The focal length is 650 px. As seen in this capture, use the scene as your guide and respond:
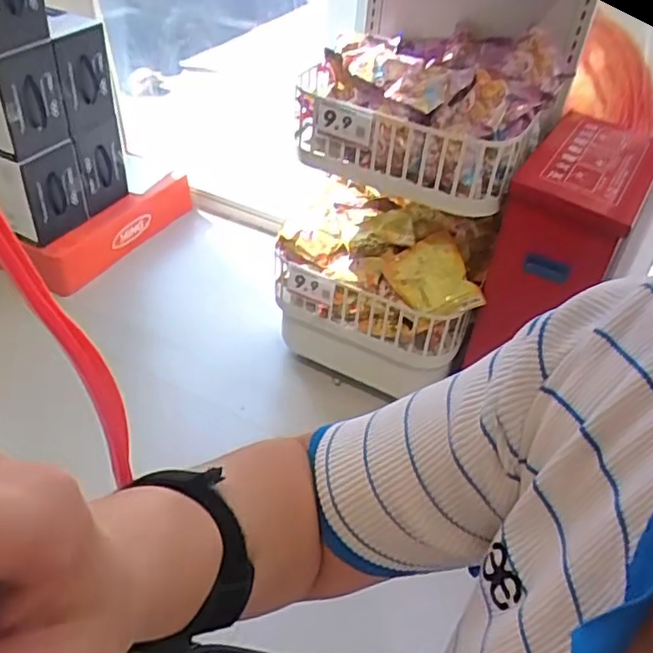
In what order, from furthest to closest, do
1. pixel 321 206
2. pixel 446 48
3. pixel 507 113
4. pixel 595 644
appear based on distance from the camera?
1. pixel 321 206
2. pixel 446 48
3. pixel 507 113
4. pixel 595 644

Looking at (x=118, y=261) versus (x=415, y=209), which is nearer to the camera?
(x=415, y=209)

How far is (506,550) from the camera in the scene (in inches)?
11.28

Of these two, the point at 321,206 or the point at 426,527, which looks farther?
the point at 321,206

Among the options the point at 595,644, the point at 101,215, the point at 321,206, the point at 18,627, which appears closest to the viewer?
the point at 18,627

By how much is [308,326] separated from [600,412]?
109.4 cm

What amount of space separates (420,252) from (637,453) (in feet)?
3.262

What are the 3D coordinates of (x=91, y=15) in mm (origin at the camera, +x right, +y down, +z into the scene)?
(-563, -745, 1566)

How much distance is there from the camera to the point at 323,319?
1308mm

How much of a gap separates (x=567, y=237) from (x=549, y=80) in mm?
301

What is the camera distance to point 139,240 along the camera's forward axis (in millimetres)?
1733

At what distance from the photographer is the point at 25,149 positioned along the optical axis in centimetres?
139.2

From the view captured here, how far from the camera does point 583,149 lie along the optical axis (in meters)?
1.155

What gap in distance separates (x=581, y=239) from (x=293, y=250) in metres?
0.540

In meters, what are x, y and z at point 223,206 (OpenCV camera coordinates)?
(-0.305, -0.355, 1.934)

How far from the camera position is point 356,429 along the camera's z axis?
0.372m

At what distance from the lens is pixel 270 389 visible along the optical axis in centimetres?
158.4

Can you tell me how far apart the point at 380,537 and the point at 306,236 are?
102.4 centimetres

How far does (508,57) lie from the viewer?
3.671ft

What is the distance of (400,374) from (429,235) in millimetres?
280

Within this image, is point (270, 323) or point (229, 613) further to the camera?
point (270, 323)

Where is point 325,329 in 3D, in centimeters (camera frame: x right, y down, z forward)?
(-0.3, 0.6, 132.0)

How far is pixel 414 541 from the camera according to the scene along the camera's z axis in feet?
1.090
